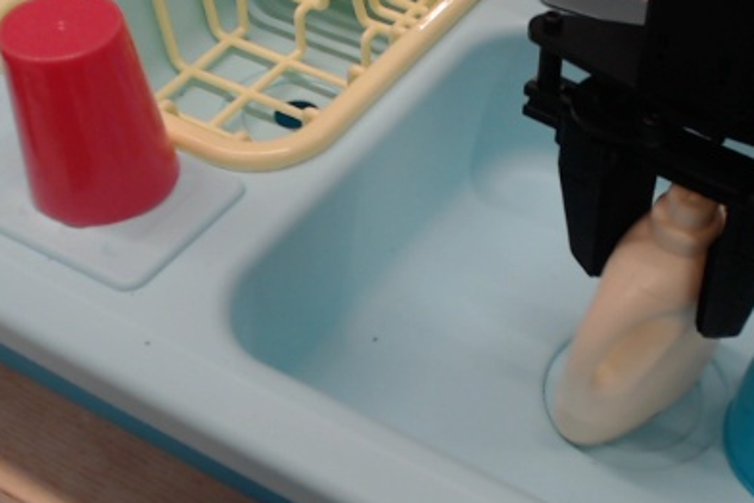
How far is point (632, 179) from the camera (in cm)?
31.9
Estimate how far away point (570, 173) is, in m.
0.305
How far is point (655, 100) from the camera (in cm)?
27.7
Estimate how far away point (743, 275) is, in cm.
28.7
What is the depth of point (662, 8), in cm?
26.2
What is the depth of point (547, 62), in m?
0.304
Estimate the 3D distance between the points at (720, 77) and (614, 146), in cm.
4.1
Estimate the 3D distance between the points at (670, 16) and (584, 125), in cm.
4.2
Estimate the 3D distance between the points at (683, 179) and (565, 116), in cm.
3.4
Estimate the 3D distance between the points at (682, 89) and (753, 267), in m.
0.048
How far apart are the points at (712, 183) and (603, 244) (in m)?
0.044
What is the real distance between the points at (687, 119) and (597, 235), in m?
0.055
